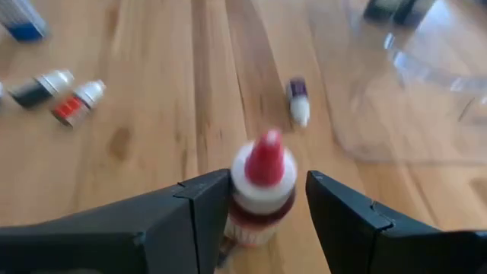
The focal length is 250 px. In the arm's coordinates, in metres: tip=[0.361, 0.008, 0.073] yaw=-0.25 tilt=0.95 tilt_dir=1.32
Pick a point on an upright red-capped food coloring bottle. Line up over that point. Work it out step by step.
Upright red-capped food coloring bottle: at (262, 179)
Going straight down, the gripper lands at: (271, 180)
Error right in the image ≈ -0.005 m
Error up in the image ≈ -0.006 m
Image right, in the arm's axes = (cos(yaw), sin(yaw)) = (cos(-0.25), sin(-0.25)) = (0.969, -0.247)
Image up, in the arm's axes = (-sin(yaw), cos(yaw)) = (0.247, 0.969)
Move = error right · image right + error up · image up = -0.005 · (0.969, -0.247) + (-0.006) · (0.247, 0.969) = (-0.006, -0.005) m
Target = tip + move = (0.361, 0.008) + (-0.006, -0.005) = (0.355, 0.003) m
Length of the move = √((-0.006)² + (-0.005)²) = 0.008 m
Lined up to begin with (within 0.02 m)? 0.008 < 0.02, so yes
